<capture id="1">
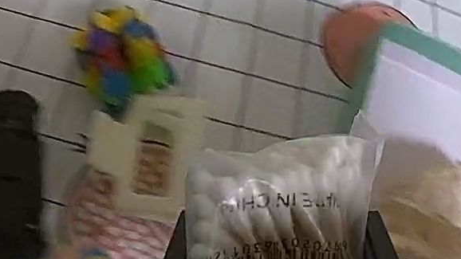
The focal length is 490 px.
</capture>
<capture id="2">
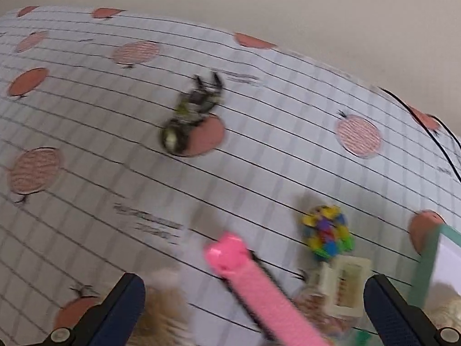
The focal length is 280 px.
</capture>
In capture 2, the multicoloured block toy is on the right.
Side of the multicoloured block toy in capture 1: left.
